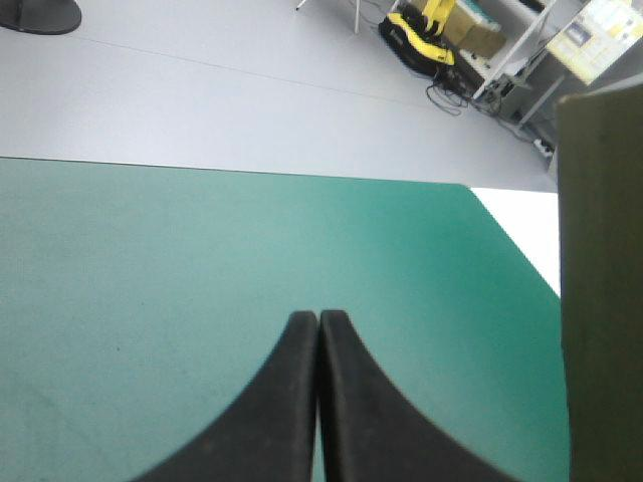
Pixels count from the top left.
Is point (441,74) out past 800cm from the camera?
nope
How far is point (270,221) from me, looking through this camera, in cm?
Point (270,221) sits about 59cm away.
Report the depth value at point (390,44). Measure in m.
I'd say 3.84m.
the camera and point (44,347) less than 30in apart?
yep
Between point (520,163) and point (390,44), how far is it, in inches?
Around 52in.
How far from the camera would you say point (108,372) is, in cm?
Roughly 38cm.
